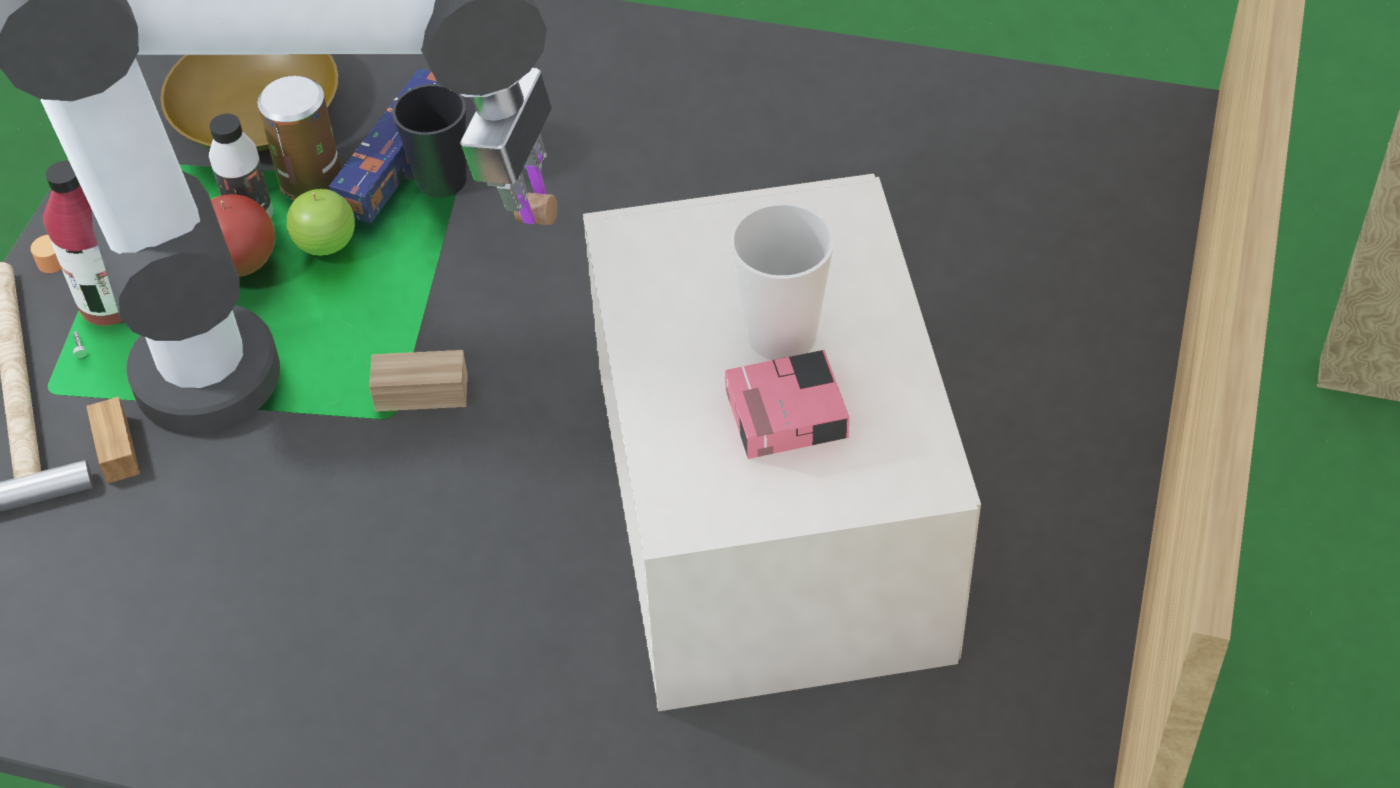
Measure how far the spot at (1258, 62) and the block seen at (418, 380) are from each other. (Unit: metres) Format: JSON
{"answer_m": 0.82}

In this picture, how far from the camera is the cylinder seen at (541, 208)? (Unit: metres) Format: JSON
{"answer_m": 1.95}

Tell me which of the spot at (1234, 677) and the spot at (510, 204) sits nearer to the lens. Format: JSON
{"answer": "spot at (510, 204)"}

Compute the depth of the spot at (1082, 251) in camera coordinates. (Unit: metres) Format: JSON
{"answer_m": 2.03}

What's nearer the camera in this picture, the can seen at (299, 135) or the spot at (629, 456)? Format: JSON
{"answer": "spot at (629, 456)"}

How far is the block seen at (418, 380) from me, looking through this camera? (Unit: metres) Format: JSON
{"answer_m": 1.90}

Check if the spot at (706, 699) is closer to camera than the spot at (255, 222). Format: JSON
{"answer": true}

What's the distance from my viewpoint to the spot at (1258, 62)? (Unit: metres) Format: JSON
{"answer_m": 1.51}

